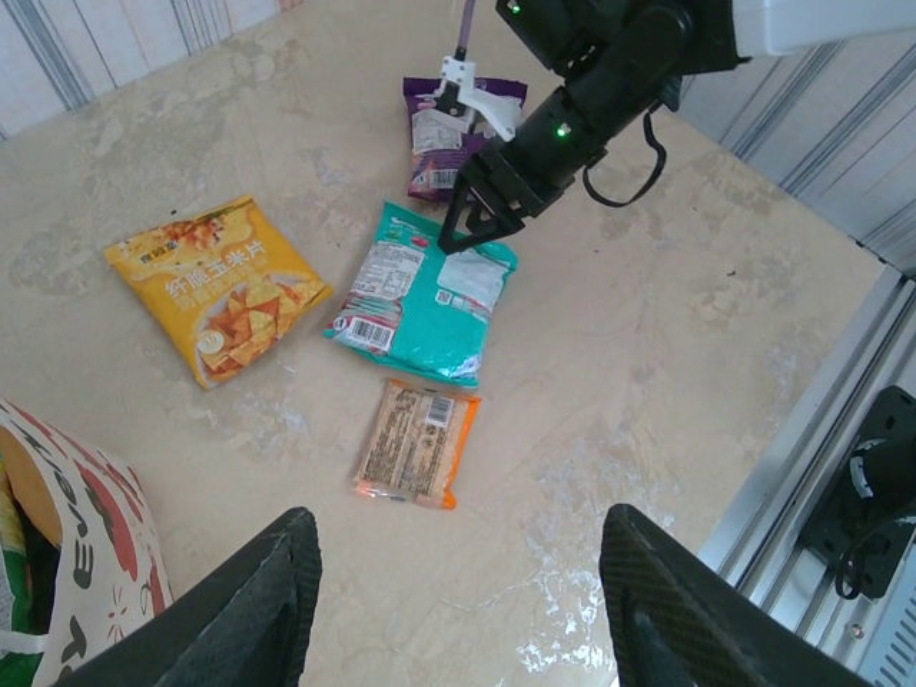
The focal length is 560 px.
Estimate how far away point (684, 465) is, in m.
0.473
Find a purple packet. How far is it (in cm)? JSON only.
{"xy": [440, 149], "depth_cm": 55.0}
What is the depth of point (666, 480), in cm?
46.5
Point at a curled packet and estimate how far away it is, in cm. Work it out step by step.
Pixel: (411, 458)
Edge pixels: (403, 499), (429, 391)
Span in the image = sqrt((429 - 403)**2 + (499 - 391)**2) = 111 px
Real span ~ 8.7 cm
Distance from the camera = focal length * real span / span in the image = 560 * 8.7 / 111 = 43.9 cm
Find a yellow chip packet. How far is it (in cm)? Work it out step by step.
Pixel: (218, 275)
Edge pixels: (159, 320), (278, 230)
Span in the image = sqrt((278 - 159)**2 + (320 - 230)**2) = 149 px
Real span ~ 12.8 cm
Distance from the camera = focal length * real span / span in the image = 560 * 12.8 / 149 = 48.1 cm
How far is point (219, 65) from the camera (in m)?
0.603
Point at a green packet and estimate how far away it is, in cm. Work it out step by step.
Pixel: (415, 314)
Edge pixels: (359, 273), (489, 321)
Span in the image = sqrt((489 - 359)**2 + (321 - 273)**2) = 139 px
Real span ~ 11.9 cm
Distance from the camera = focal length * real span / span in the image = 560 * 11.9 / 139 = 47.9 cm
